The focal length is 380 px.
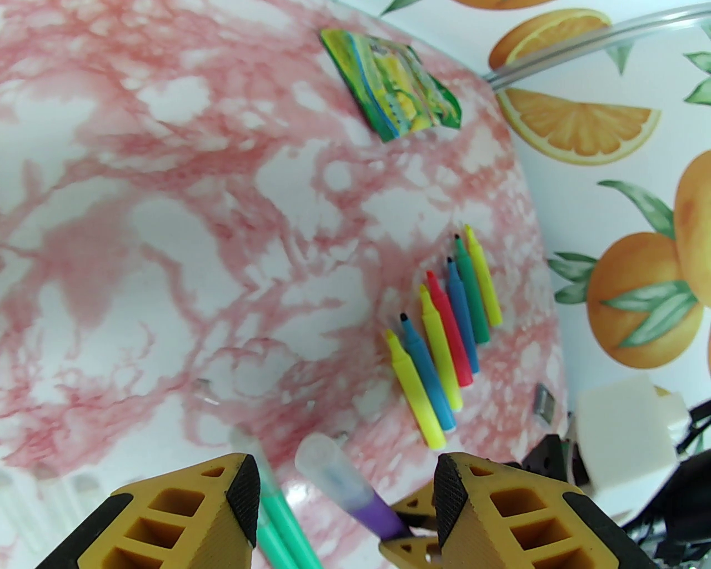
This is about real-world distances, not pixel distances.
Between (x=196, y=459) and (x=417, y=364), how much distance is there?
0.19m

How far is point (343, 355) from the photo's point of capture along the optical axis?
25.8cm

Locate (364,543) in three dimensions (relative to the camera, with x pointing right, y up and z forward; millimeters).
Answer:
(15, -199, 241)

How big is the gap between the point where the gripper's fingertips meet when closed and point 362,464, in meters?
0.18

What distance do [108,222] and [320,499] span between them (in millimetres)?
215

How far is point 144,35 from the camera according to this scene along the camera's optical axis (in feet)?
0.60

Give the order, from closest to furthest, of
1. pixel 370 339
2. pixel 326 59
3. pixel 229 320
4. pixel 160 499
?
pixel 160 499, pixel 229 320, pixel 370 339, pixel 326 59

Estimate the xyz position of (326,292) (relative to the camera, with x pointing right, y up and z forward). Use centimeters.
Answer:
(-1.2, -0.4, 25.8)

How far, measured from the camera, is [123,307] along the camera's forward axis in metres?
0.17

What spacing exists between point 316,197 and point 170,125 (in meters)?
0.12

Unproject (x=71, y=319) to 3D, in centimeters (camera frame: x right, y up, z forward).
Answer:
(-13.4, -1.6, 14.7)

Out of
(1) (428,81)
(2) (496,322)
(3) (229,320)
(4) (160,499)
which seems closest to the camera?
(4) (160,499)

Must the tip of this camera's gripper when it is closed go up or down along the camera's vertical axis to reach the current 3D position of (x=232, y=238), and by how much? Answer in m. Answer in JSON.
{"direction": "up", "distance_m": 0.074}

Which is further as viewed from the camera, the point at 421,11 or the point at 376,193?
the point at 421,11

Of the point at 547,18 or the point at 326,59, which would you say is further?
the point at 547,18

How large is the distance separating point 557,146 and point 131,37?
70.8 cm

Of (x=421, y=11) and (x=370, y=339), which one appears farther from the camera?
(x=421, y=11)

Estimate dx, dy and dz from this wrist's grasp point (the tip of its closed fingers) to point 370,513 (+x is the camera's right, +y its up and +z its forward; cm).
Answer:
(1.6, -4.8, 4.3)

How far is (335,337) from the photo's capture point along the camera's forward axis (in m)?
0.26

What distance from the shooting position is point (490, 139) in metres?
0.52

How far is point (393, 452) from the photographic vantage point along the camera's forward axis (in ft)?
0.90

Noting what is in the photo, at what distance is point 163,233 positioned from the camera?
187 millimetres

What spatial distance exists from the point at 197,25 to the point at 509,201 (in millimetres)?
480

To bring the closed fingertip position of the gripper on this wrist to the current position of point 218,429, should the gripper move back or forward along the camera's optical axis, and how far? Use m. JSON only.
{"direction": "forward", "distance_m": 0.098}

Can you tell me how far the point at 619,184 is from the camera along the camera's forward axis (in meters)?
0.53

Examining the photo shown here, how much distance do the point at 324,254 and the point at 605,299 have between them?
0.61 m

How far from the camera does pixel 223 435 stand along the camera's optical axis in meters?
0.19
